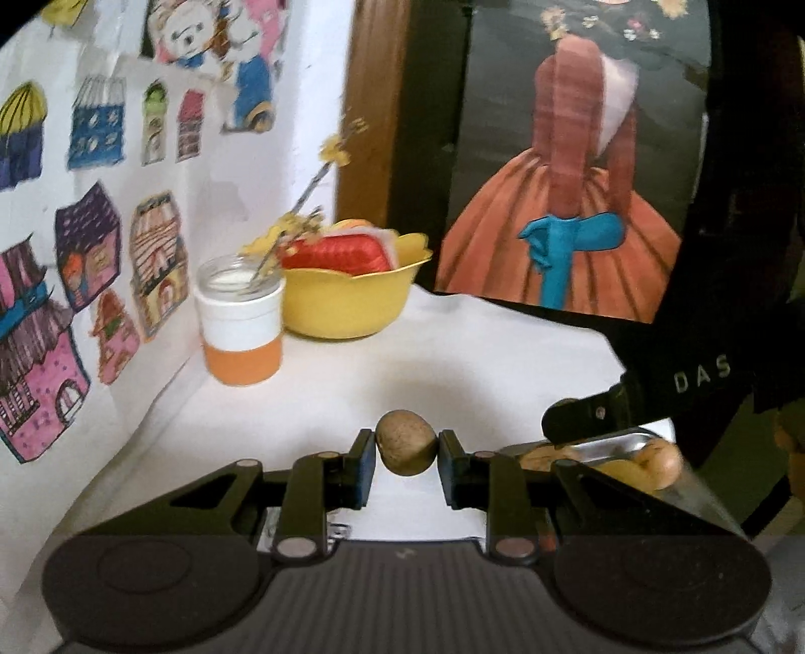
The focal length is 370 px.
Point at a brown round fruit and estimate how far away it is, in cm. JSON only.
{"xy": [406, 439], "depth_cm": 15.0}
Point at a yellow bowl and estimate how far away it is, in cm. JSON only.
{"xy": [333, 305], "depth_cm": 37.0}
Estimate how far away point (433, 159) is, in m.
0.670
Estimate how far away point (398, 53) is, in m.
0.401
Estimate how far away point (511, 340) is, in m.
0.476
